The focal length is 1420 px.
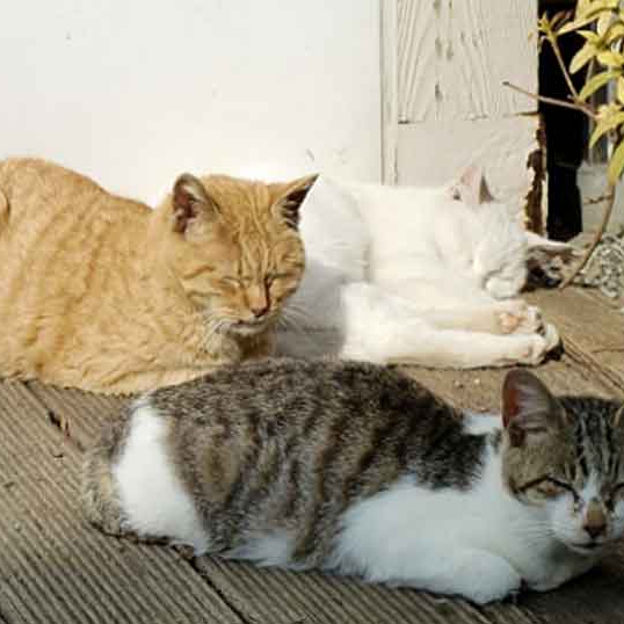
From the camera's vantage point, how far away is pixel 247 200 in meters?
4.23

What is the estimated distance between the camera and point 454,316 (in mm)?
4879

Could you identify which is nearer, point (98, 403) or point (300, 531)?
point (300, 531)

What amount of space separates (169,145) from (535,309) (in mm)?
1417

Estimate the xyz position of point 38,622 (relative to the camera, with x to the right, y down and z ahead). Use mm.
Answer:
(-611, 694, 3192)

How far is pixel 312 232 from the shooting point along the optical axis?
16.2 feet

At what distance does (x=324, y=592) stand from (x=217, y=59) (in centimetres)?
233

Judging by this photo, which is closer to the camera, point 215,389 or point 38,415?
point 215,389

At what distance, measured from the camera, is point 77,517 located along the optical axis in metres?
3.62

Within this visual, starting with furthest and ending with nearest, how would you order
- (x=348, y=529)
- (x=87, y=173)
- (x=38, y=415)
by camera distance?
(x=87, y=173) → (x=38, y=415) → (x=348, y=529)

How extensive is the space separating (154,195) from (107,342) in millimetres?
906

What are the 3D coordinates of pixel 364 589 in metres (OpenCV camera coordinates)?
(0.12, 0.65, 3.33)

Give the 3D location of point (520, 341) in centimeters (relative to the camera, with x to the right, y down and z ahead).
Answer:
(68, 10, 466)

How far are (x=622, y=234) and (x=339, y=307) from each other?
4.91 ft

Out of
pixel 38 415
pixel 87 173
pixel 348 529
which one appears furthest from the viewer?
pixel 87 173

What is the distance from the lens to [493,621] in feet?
10.5

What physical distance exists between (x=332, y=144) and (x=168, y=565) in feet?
7.47

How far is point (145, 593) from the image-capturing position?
10.8 feet

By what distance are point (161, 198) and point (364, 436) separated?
192 centimetres

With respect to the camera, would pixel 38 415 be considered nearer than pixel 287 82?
Yes

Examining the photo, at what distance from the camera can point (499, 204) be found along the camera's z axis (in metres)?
5.38

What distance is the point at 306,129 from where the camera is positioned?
205 inches

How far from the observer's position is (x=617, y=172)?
383 centimetres
